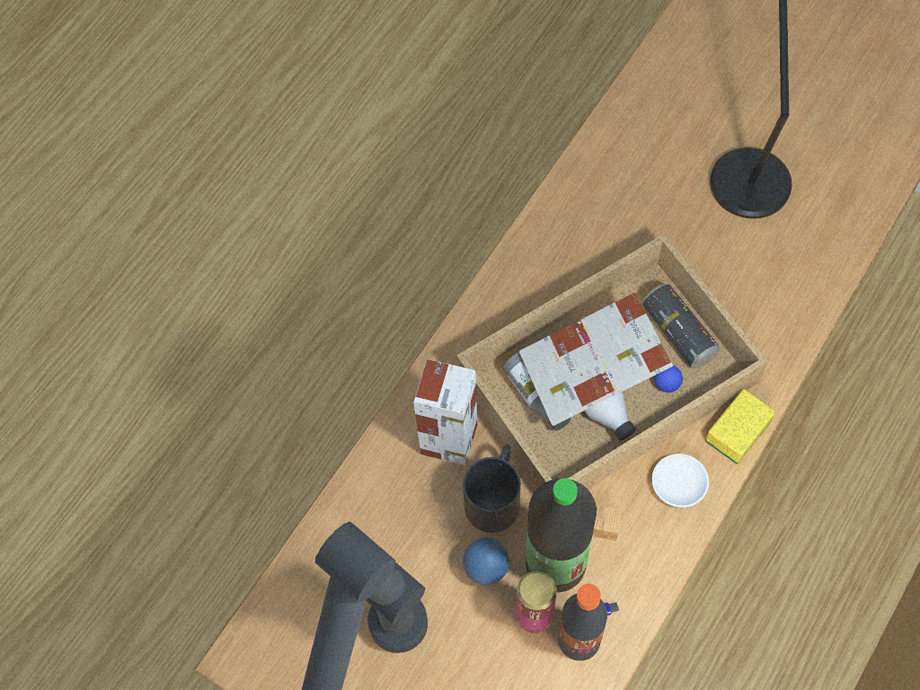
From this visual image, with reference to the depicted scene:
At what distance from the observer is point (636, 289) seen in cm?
220.2

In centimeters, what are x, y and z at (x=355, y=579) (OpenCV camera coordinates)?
(-11.8, 26.5, 158.0)

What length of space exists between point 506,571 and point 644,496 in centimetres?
24.3

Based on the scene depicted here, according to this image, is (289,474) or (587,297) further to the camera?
(289,474)

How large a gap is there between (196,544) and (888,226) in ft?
4.783

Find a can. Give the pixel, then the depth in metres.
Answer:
(535, 602), 1.856 metres

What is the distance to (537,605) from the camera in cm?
185.4

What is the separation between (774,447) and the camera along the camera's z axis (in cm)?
285.3

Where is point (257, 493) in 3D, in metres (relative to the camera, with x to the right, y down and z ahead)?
(-0.411, 0.302, 2.838)

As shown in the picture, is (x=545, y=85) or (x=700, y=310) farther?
(x=545, y=85)

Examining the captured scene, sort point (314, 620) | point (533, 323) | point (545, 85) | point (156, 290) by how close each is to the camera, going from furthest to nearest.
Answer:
point (545, 85)
point (156, 290)
point (533, 323)
point (314, 620)

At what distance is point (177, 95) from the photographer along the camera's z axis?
3270 mm

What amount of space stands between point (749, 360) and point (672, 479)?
0.707ft

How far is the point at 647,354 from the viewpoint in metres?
2.022

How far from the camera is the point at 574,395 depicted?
203.3cm

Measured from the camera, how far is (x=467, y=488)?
2029mm

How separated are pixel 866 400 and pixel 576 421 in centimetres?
103.0

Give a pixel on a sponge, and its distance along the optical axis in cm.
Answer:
(739, 426), 205.9 cm

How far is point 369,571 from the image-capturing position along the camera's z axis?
1578 mm
